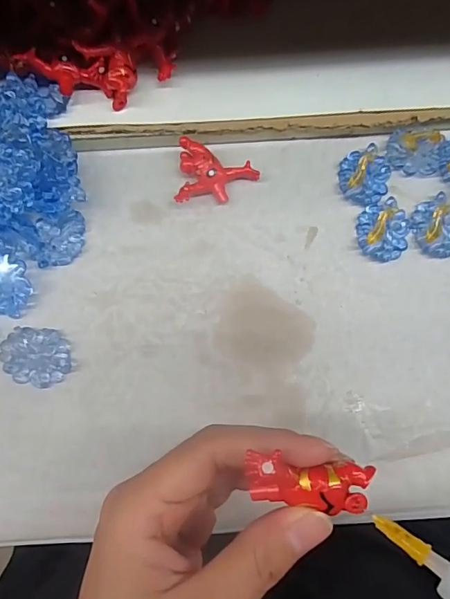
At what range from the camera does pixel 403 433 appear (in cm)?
22.3

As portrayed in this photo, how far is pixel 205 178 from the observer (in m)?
0.24

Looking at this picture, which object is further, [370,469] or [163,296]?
[163,296]

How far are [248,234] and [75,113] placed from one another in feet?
0.40

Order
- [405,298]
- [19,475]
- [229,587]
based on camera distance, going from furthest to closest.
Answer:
[405,298] → [19,475] → [229,587]

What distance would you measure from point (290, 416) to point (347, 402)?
1.25 inches

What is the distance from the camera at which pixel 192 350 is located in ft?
0.76

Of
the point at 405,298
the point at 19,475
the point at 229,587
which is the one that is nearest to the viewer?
the point at 229,587

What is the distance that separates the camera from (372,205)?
9.77 inches

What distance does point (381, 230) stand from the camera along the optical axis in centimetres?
23.7

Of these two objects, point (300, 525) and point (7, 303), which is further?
point (7, 303)

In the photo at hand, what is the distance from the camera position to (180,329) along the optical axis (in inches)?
9.16

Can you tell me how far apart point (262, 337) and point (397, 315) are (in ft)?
0.26

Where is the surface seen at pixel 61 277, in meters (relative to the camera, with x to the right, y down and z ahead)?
(-0.094, -0.013, 0.240)

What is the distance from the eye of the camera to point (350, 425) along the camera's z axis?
0.730ft

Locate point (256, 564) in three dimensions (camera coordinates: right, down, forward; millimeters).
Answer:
(10, 83, 131)

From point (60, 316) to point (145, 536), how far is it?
0.451 ft

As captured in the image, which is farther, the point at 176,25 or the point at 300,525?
the point at 176,25

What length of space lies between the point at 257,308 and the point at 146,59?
160 millimetres

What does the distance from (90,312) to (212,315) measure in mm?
69

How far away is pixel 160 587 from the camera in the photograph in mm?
133

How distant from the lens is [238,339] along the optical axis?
0.760 feet

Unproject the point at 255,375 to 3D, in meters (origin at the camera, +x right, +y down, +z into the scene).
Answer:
(0.017, 0.041, 0.229)
